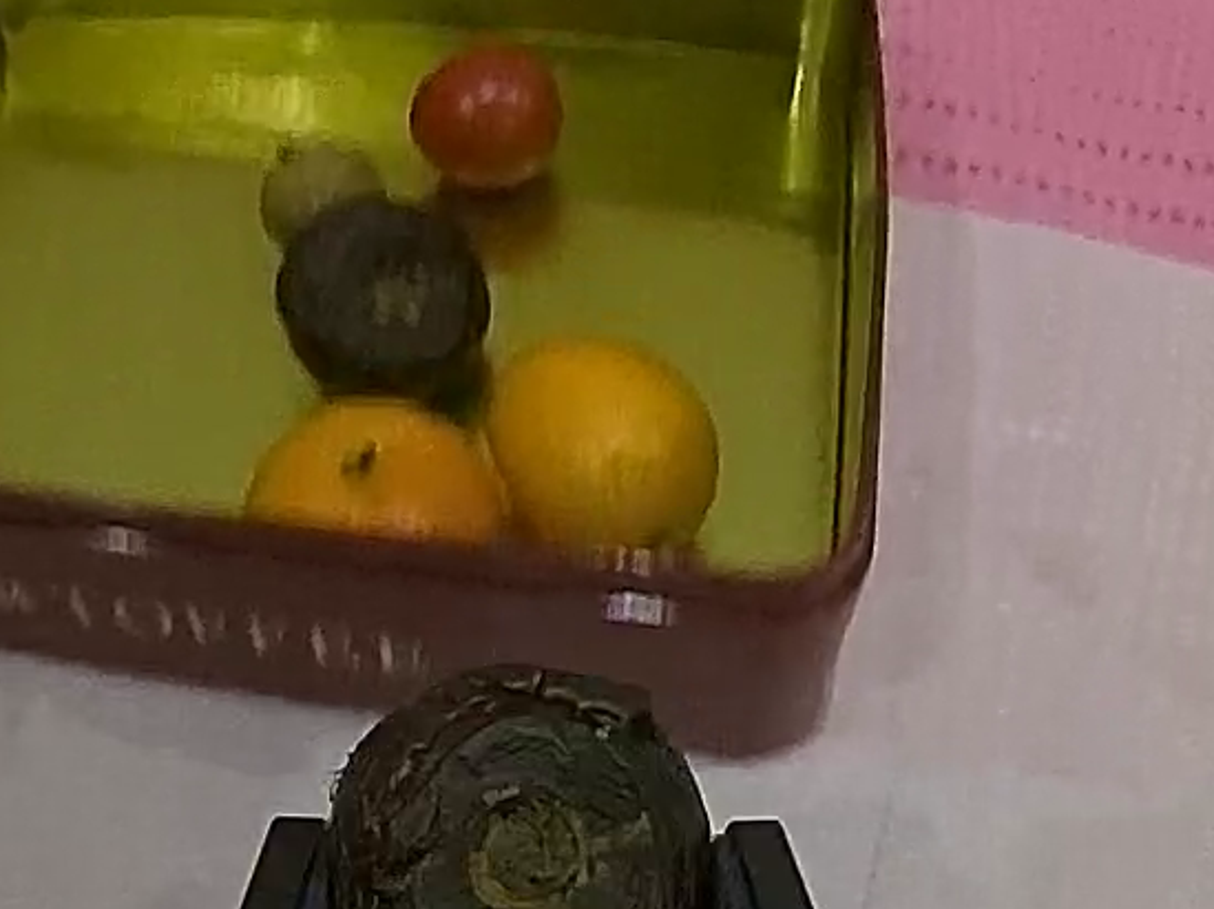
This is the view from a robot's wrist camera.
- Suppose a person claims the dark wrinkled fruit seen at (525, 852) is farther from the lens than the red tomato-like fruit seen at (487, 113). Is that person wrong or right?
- Wrong.
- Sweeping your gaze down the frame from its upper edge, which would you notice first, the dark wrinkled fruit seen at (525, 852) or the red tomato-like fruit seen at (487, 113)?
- The red tomato-like fruit.
